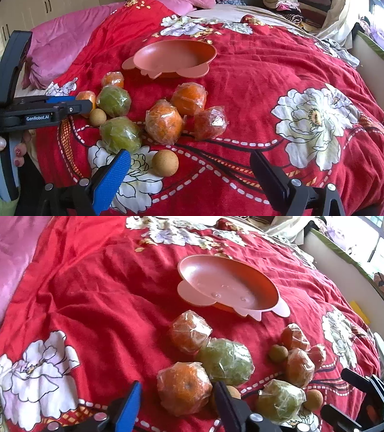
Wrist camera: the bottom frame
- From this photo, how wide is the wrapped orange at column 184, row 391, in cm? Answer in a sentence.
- Measured across, the wrapped orange at column 184, row 391 comes to 3.8 centimeters.
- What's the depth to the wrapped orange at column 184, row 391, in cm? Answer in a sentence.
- The distance between the lens and the wrapped orange at column 184, row 391 is 10.9 centimeters.
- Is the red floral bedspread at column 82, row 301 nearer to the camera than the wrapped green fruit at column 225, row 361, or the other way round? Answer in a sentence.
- Between the wrapped green fruit at column 225, row 361 and the red floral bedspread at column 82, row 301, the one more in the foreground is the wrapped green fruit.
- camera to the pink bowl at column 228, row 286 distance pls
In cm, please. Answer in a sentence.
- The image puts the pink bowl at column 228, row 286 at a depth of 23.9 centimeters.
